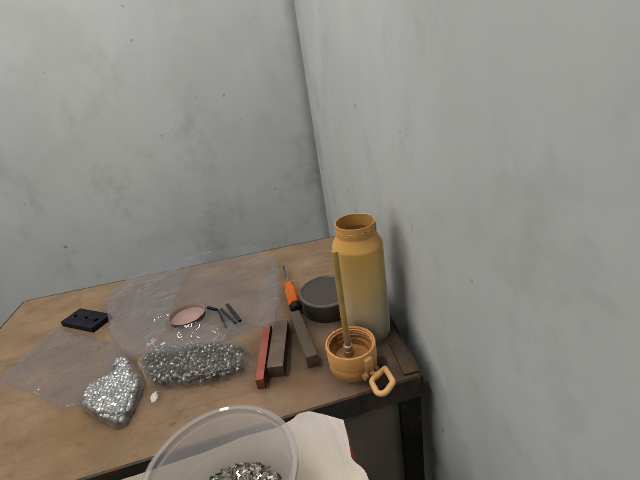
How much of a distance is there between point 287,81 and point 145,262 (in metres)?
0.84

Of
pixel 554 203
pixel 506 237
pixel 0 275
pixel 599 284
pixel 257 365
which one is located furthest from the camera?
pixel 0 275

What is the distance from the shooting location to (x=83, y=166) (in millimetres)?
1336

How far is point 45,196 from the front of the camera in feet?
4.45

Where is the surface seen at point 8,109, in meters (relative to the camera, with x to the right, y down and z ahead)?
(-0.950, -0.398, 1.232)

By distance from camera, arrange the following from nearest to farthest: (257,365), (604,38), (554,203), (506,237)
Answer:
1. (604,38)
2. (554,203)
3. (506,237)
4. (257,365)

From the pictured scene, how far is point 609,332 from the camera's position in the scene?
0.24 m

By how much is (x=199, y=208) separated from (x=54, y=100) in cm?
54.0

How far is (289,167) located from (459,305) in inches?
42.72

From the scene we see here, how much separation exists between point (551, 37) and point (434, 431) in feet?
2.02

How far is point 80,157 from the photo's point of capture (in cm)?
132.3

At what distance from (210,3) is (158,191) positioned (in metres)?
0.62

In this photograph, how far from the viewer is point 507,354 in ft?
1.21

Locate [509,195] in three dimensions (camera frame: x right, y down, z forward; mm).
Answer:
(147, -35, 313)

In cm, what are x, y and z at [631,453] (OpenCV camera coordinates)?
(18.7, 12.8, 24.3)

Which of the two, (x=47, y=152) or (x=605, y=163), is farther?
(x=47, y=152)

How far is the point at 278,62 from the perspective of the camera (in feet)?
4.27

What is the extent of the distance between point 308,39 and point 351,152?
457 millimetres

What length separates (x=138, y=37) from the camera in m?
1.21

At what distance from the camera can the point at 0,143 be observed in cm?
126.7

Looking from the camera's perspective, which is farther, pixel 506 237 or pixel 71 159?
pixel 71 159

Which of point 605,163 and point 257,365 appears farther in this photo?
point 257,365

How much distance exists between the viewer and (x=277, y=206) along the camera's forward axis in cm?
150.7
